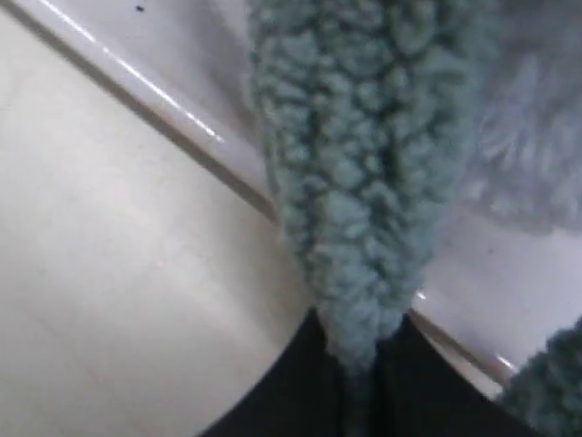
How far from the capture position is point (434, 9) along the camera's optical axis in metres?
0.075

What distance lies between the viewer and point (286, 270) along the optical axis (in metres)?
0.162

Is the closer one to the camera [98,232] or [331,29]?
[331,29]

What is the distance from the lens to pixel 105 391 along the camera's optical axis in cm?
14.9

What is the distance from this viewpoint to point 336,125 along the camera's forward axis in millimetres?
84

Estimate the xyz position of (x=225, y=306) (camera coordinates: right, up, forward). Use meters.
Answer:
(-0.016, -0.022, 0.158)

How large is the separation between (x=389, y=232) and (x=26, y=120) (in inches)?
4.26

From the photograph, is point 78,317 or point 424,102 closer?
point 424,102

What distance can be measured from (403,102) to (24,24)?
11.9cm

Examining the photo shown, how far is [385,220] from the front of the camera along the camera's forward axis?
88 millimetres

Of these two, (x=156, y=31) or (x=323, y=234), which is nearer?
(x=323, y=234)

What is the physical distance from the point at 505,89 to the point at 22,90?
122 millimetres

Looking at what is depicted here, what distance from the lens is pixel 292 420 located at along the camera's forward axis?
0.074 m

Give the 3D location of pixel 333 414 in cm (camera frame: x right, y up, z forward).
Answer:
(0.5, -2.4, 7.7)

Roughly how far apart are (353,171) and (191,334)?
0.085m

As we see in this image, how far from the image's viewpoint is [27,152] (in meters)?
0.156

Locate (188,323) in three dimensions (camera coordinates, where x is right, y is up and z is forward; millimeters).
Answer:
(-25, -26, 155)

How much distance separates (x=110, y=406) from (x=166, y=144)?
0.066 meters

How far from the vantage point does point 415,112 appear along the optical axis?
81 mm

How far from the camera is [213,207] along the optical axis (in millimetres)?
162
